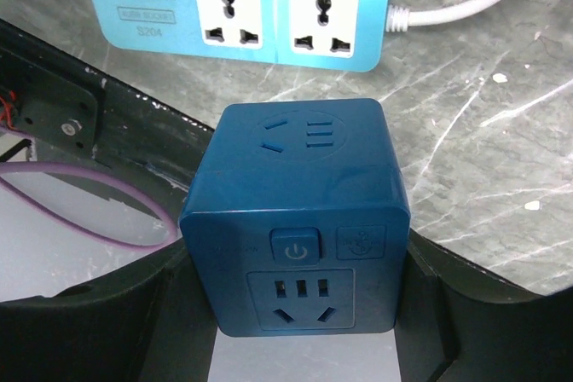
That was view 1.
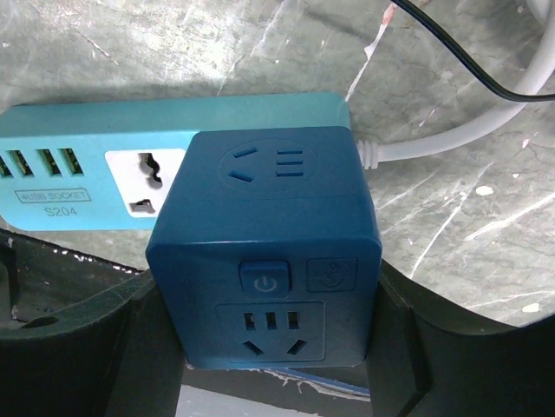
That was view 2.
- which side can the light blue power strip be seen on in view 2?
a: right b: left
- b
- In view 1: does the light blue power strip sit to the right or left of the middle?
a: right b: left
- b
